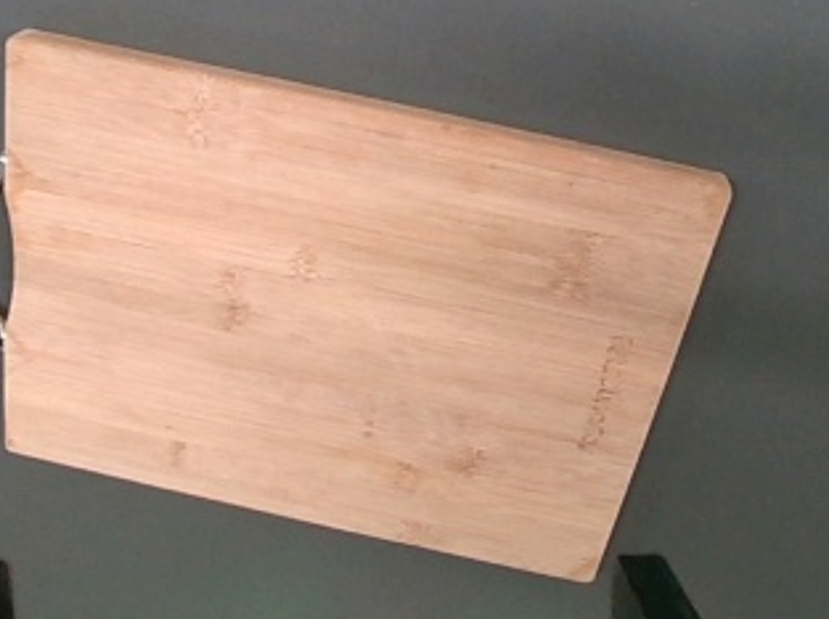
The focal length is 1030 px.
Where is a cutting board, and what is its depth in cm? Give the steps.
Position in the image: (316, 305)
Opposite edges: (15, 242), (665, 381)
Span in the image = sqrt((665 - 15)^2 + (381 - 242)^2) = 665 px
Physical span ≈ 32.5 cm
Depth = focal length * physical span / span in the image = 1030 * 32.5 / 665 = 50.3 cm
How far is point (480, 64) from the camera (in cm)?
45.2
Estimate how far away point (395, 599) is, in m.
0.59
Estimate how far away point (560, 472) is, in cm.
52.2
